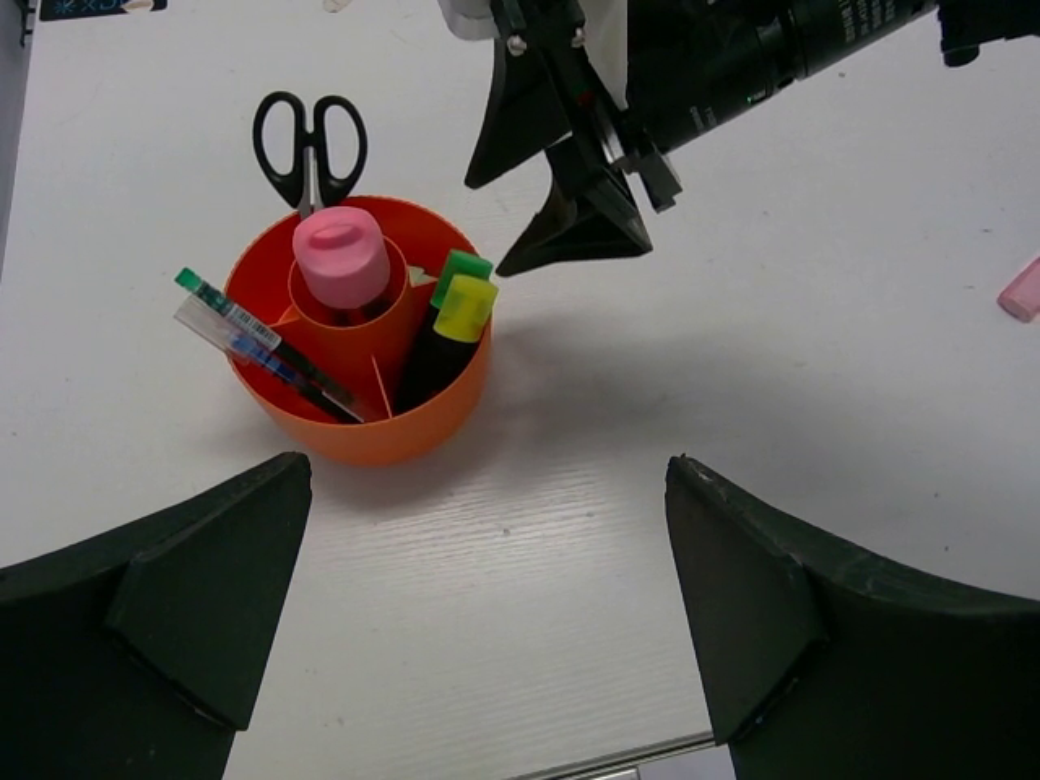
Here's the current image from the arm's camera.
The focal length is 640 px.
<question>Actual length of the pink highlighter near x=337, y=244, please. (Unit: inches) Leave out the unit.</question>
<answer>2.3</answer>
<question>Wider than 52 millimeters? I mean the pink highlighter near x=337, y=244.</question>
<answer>No</answer>
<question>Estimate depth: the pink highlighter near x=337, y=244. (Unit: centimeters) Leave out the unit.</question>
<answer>29.5</answer>
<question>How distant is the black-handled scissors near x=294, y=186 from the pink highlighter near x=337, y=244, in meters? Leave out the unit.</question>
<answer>0.096</answer>
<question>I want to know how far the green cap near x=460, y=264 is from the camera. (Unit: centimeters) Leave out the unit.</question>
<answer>34.5</answer>
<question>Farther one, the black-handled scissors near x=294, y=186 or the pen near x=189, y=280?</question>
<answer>black-handled scissors</answer>
